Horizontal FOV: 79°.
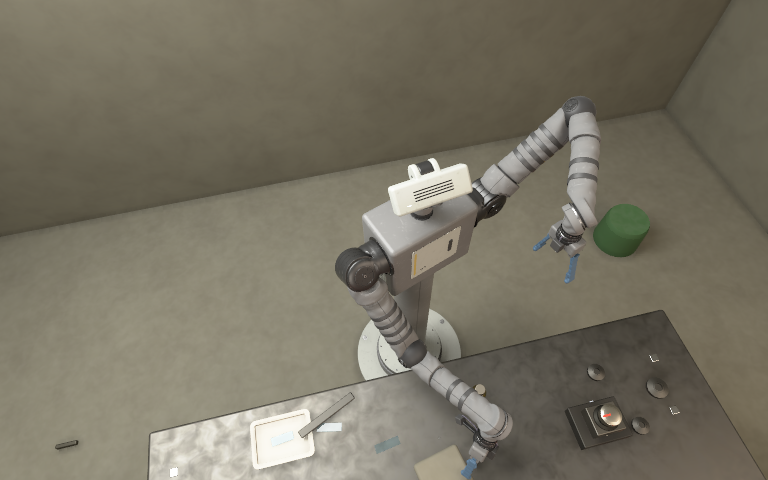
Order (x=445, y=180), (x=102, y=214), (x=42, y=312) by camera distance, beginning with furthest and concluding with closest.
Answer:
(x=102, y=214) → (x=42, y=312) → (x=445, y=180)

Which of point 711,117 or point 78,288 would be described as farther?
point 711,117

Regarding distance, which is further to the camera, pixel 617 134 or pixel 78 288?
pixel 617 134

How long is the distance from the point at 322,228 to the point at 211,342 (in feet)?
3.037

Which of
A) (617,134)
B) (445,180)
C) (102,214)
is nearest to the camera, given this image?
(445,180)

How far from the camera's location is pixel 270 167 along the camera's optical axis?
3.024 m

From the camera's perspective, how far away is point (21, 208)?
2.827 m

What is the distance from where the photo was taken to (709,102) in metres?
3.063

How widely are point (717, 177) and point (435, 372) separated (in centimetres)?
273.1

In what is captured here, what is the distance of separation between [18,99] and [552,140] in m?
2.450

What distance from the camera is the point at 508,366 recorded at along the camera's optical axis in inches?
67.11

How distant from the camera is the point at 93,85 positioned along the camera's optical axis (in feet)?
7.519

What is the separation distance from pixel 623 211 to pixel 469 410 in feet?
6.150

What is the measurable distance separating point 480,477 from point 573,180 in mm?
976

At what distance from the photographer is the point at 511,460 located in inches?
60.49

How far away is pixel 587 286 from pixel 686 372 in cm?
103.6

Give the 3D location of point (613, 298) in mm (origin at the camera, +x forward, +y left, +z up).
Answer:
(2644, -1290, -329)

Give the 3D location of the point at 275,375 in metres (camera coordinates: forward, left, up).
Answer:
(2.455, 0.566, -0.707)

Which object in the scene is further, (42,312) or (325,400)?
(42,312)

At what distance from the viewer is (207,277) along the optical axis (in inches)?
109.54

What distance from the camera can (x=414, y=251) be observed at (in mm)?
1370

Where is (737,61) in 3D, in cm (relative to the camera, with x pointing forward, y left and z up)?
(280.9, -211.1, 106.6)

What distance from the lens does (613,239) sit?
269.9 cm
